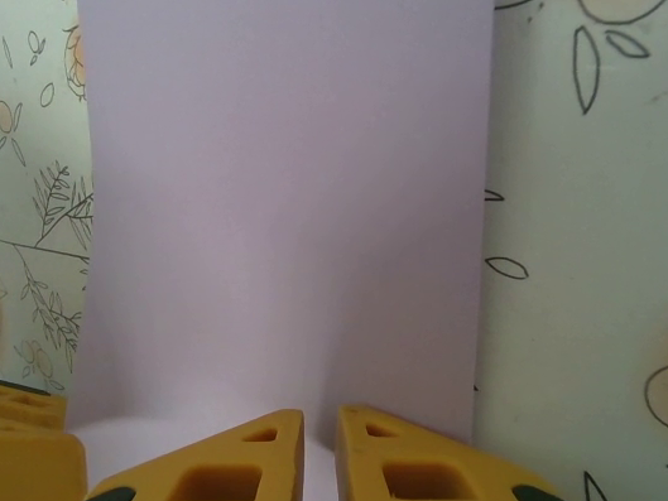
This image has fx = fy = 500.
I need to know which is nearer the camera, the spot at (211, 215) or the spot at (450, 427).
The spot at (450, 427).
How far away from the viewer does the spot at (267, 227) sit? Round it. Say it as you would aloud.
Nine centimetres.
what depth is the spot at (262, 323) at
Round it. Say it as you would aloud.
Ten centimetres.
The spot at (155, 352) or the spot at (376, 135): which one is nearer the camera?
The spot at (376, 135).
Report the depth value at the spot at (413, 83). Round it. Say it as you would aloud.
Seven centimetres.
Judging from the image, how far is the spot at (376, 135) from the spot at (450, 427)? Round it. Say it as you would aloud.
Five centimetres.
